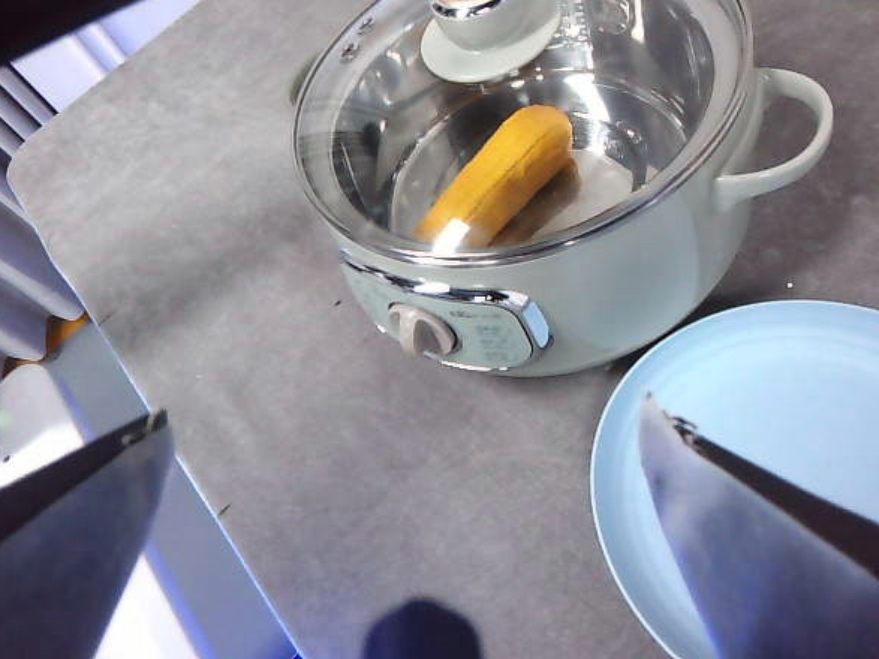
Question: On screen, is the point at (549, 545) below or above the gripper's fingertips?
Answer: In the frame, the point at (549, 545) is below the gripper's fingertips.

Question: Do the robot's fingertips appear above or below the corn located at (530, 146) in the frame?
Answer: The robot's fingertips appear below the corn located at (530, 146) in the frame.

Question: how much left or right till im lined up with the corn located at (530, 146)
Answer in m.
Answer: From here, 0.069 m right.

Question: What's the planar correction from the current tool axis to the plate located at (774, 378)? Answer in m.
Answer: You'd move 0.193 m right and 0.097 m down.

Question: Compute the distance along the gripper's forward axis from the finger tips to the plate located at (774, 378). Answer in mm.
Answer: About 203 mm, forward only.

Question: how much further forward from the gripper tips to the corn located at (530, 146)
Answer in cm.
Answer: 27.7 cm along the approach axis.

